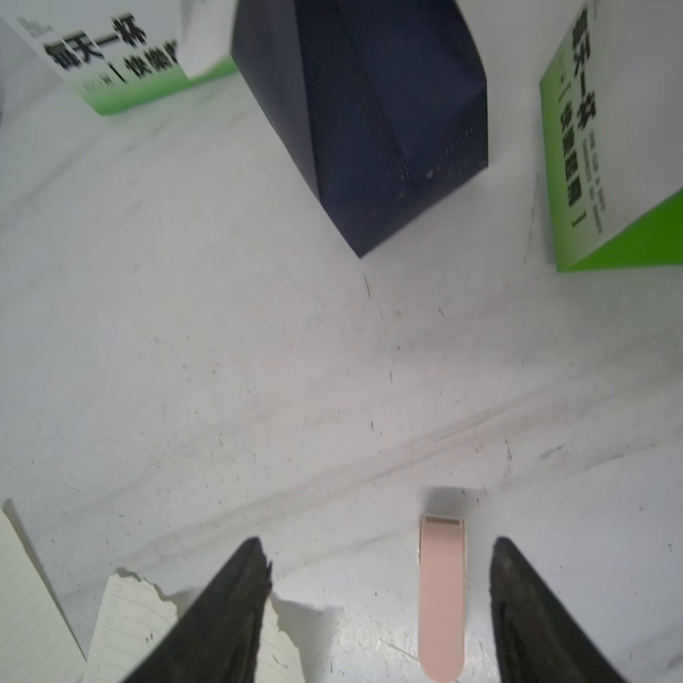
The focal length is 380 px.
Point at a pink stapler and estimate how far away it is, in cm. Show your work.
Pixel: (441, 596)
Edge pixels: (418, 599), (465, 599)
Size in the image = 465 − 418 = 47 px
Real size ≈ 2.4 cm
Depth = focal length × real size ÷ size in the image = 380 × 2.4 ÷ 47 = 19.4 cm
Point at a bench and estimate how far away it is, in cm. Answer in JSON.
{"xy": [259, 385], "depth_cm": 26.5}
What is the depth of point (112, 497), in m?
0.278
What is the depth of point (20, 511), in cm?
29.4
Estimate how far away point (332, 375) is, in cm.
25.5
